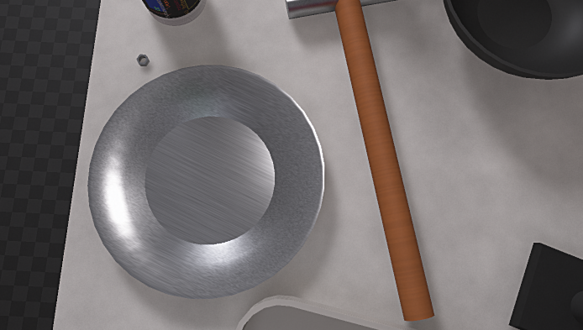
<question>From the camera, how far is the hammer near column 373, row 117?</question>
<answer>403 millimeters</answer>
<question>Depth reading at the plate near column 206, row 181?</question>
<answer>418 millimeters</answer>
<question>Judging from the image, how far is the plate near column 206, row 181 from the bowl near column 548, row 8?</question>
<answer>357 millimeters</answer>
<question>What's the distance to pixel column 250, row 220 from the camera position?</question>
<answer>411 millimeters</answer>
<question>what depth is the bowl near column 548, row 8 at</question>
<answer>441 millimeters</answer>
<question>Distance of pixel column 373, row 137 from the lens?</question>
<answer>401 millimeters</answer>
